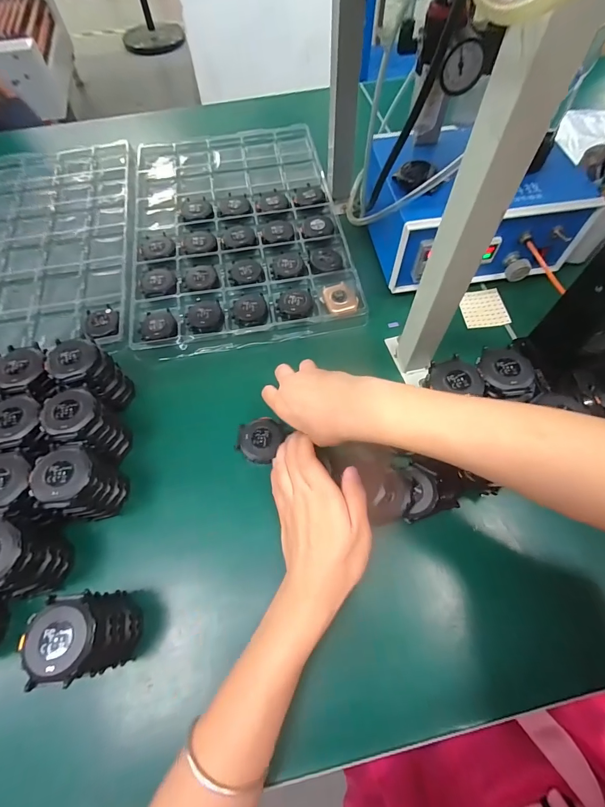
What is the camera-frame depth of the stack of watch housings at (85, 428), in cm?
36.5
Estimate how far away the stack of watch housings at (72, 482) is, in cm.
33.7
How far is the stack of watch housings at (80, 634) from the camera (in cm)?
28.5
